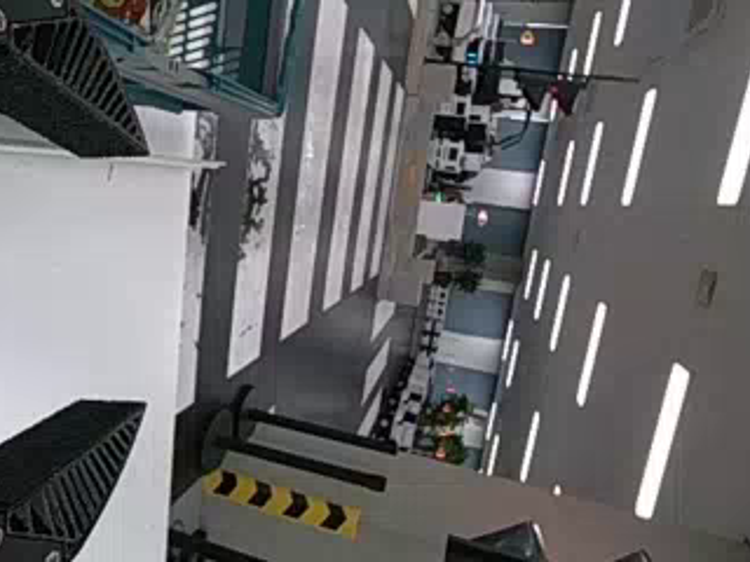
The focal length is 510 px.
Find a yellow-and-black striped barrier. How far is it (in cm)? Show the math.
Position in the image: (280, 502)
Opposite edges: (204, 480), (357, 525)
Span in the image = sqrt((357 - 204)^2 + (525 - 480)^2) = 159 px
Real span ≈ 79.2 cm
Distance = focal length * real span / span in the image = 510 * 79.2 / 159 = 254.0 cm
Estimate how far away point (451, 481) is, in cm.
281.6
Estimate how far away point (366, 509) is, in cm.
247.2
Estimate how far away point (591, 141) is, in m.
7.963
